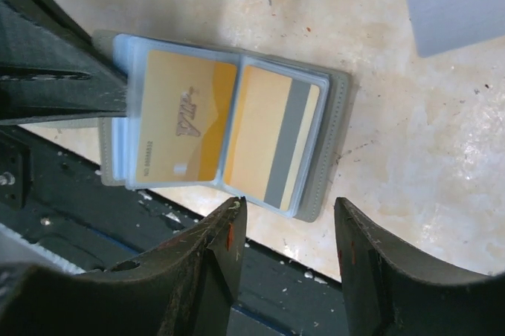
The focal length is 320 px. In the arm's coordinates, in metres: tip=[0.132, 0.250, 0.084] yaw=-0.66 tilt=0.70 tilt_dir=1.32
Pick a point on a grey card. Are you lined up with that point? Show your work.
Grey card: at (493, 9)
Where the gripper would land if lowered vertically: (323, 166)
Gap right in the picture ≈ 0.089 m
Gap up in the picture ≈ 0.093 m
Picture right, in the arm's axes = (cos(yaw), sin(yaw)) = (cos(-0.66), sin(-0.66)) = (0.790, -0.613)
Picture up, in the arm's axes = (-sin(yaw), cos(yaw)) = (0.613, 0.790)
Move = gap right × picture right + gap up × picture up = 0.089 × (0.790, -0.613) + 0.093 × (0.613, 0.790) = (0.127, 0.019) m
Target = tip + move = (0.132, 0.250) + (0.127, 0.019) = (0.259, 0.269) m
Length of the move = √(0.127² + 0.019²) = 0.128 m
Lined up (within 0.02 m)? 0.128 ≥ 0.02, so no
